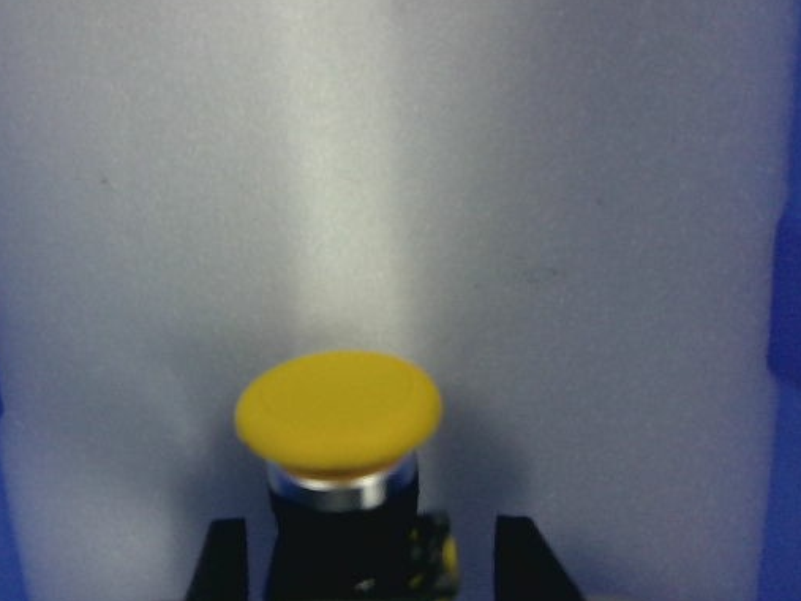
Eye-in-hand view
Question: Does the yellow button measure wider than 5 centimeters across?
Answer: Nope

